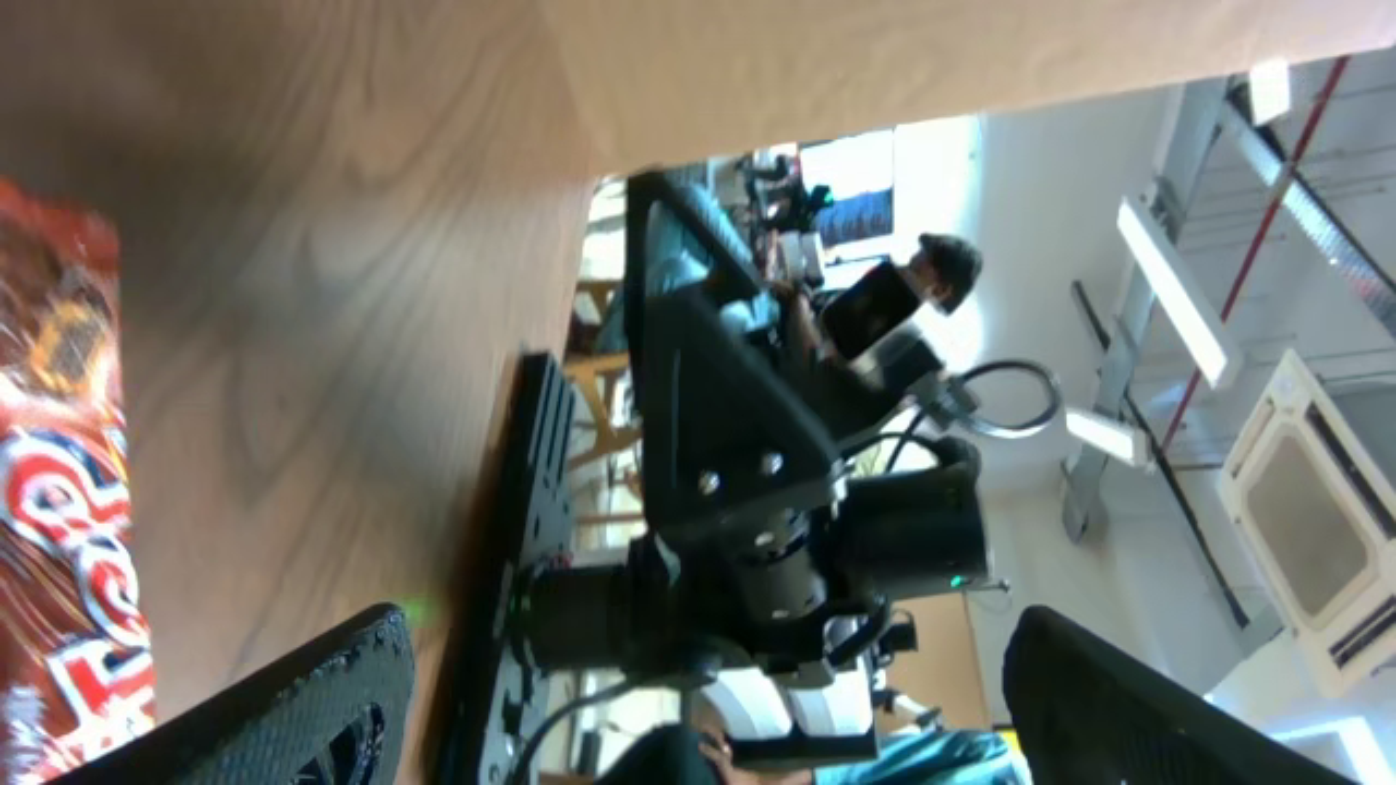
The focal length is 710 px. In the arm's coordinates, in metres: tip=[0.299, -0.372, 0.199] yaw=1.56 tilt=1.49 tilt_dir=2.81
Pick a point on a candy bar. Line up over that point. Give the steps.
Candy bar: pixel (64, 480)
Going straight down, the gripper lands: left of the picture
Offset right in the picture: about 0.015 m
Offset up in the picture: about 0.070 m
Picture right, in the arm's axes = (cos(yaw), sin(yaw)) = (cos(1.56), sin(1.56)) = (0.011, 1.000)
Picture up, in the arm's axes = (-sin(yaw), cos(yaw)) = (-1.000, 0.011)
Move = offset right * picture right + offset up * picture up = 0.015 * (0.011, 1.000) + 0.070 * (-1.000, 0.011) = (-0.070, 0.016) m
Target = tip + move = (0.299, -0.372) + (-0.070, 0.016) = (0.229, -0.356) m
Length of the move = sqrt((-0.070)^2 + 0.016^2) = 0.072 m
Lined up already (within 0.02 m)? 0.072 >= 0.02, so no
